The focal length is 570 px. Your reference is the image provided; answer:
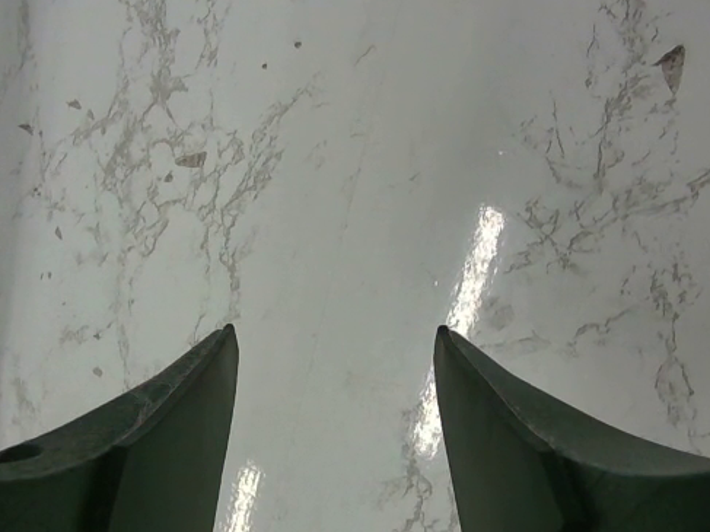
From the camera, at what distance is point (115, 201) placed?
14.32 inches

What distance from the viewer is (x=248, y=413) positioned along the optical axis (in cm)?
30.7

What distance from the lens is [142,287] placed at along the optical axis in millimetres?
353

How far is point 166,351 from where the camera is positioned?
1.125 feet

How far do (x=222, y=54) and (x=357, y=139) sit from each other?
10.2 cm

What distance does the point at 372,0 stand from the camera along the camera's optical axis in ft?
0.833

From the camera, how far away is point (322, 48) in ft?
0.885

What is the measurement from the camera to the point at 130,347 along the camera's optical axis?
0.363 m

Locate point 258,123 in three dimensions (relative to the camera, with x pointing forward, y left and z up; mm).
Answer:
(294, 50, 74)

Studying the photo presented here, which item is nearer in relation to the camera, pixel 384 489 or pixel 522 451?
pixel 522 451

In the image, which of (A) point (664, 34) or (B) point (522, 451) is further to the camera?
(A) point (664, 34)

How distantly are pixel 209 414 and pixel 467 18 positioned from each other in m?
0.189

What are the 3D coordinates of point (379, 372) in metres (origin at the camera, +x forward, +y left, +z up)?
(0.261, -0.011, -0.049)

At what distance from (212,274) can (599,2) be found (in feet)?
0.741

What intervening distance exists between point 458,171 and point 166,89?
192mm

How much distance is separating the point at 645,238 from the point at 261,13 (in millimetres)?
211

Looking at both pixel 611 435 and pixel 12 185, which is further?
pixel 12 185

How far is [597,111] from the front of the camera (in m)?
0.206

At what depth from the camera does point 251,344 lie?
304 mm

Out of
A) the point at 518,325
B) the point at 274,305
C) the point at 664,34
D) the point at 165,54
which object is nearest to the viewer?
the point at 664,34

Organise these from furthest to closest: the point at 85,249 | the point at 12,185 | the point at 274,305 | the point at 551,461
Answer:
the point at 12,185 > the point at 85,249 > the point at 274,305 > the point at 551,461

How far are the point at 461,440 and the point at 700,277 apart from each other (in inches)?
4.78

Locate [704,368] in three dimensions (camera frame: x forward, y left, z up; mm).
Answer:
(192, -117, -34)
